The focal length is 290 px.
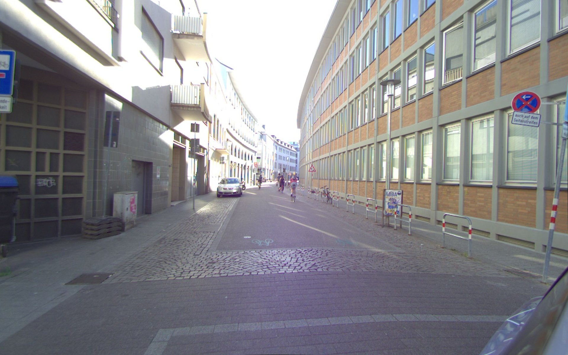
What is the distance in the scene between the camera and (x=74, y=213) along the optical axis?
23.4ft

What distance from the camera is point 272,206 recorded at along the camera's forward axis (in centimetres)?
1434

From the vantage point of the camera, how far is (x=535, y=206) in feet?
22.5

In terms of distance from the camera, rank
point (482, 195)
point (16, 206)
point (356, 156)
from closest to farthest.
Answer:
point (16, 206), point (482, 195), point (356, 156)

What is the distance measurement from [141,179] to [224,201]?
6.67m

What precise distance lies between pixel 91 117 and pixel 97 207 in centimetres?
219

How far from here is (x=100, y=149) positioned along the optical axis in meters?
7.50

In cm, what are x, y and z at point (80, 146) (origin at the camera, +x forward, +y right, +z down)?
(718, -489, -65)

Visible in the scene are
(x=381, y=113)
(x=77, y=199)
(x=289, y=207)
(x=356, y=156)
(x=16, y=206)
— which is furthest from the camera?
(x=356, y=156)

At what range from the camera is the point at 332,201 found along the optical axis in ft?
60.8

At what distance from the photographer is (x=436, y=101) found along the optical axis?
10437 mm

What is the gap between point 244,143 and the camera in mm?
61371

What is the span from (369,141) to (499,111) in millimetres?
8757

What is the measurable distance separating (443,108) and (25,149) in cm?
1191

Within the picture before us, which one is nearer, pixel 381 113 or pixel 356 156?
pixel 381 113

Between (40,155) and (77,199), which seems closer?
(40,155)

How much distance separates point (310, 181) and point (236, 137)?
58.7ft

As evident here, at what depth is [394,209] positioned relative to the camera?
9898mm

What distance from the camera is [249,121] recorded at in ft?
225

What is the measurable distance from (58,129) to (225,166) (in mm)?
33111

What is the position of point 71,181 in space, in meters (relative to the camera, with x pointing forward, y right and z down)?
(7.09, -5.03, 0.18)

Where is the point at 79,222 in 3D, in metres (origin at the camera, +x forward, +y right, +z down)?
(7.19, -4.91, 1.15)

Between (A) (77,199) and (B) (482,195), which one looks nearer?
(A) (77,199)
